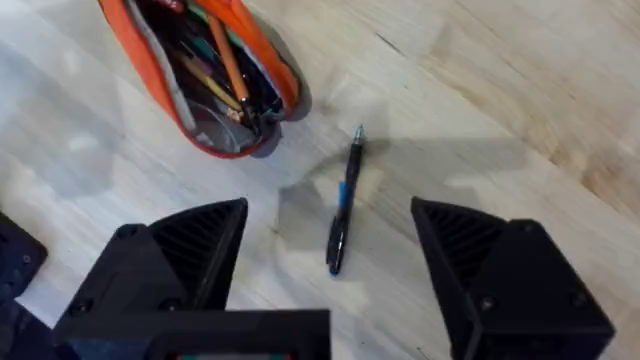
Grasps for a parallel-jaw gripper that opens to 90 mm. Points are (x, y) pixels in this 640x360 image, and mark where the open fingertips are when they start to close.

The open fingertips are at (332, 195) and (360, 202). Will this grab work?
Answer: Yes

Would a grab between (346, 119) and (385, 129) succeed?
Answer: No

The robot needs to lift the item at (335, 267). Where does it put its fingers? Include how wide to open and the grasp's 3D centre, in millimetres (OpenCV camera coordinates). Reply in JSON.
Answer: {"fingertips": [[327, 199], [364, 208]], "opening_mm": 37, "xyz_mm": [21, 28, 352]}

